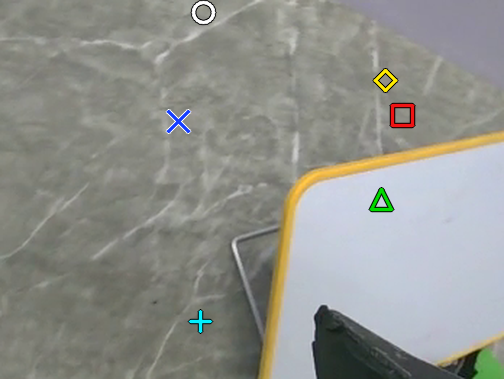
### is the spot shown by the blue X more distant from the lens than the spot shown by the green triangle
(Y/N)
Y

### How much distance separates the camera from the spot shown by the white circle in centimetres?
52.3 cm

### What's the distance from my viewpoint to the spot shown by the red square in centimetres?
61.1 cm

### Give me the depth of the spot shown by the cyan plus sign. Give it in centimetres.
42.6 cm

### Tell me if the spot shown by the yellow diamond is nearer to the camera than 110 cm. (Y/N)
Y

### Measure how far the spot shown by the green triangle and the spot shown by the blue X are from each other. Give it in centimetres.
18.8 cm

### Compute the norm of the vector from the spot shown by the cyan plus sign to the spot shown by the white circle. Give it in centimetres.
27.5 cm

